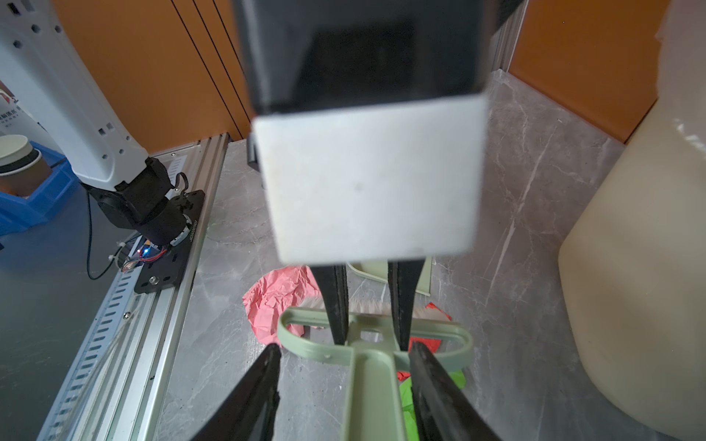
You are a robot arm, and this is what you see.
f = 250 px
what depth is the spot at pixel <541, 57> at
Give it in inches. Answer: 21.2 inches.
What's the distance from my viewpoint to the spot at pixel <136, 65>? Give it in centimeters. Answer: 53.5 centimeters.
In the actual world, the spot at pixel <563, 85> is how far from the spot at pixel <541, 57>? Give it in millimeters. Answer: 83 millimeters.
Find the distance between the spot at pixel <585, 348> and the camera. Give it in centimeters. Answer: 22.4 centimeters.
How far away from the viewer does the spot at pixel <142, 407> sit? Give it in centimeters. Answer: 28.1 centimeters.
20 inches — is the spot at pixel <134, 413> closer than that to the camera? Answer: Yes.
